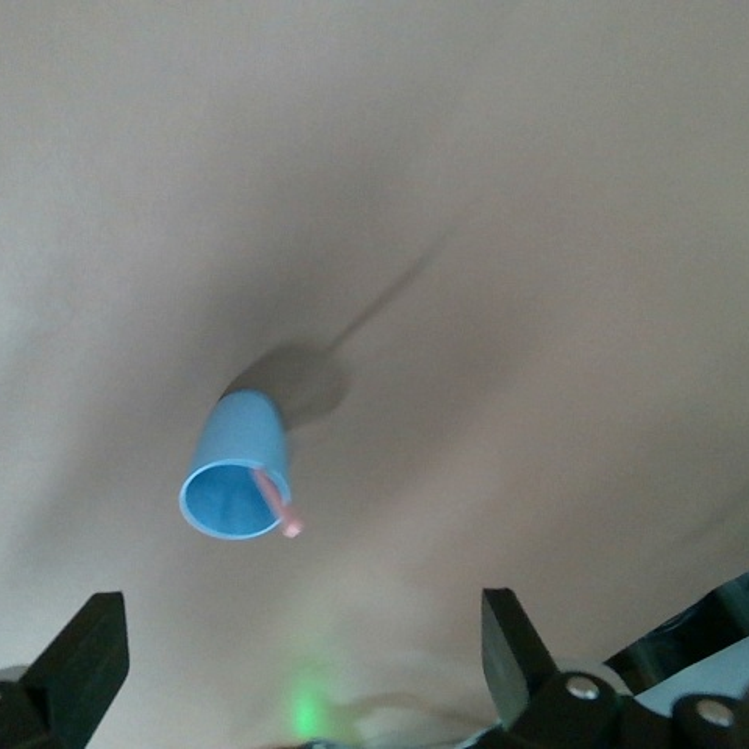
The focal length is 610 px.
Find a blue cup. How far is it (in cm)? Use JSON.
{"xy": [242, 437], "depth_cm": 43.2}
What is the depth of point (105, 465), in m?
0.54
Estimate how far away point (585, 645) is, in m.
0.76
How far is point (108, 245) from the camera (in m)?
0.43
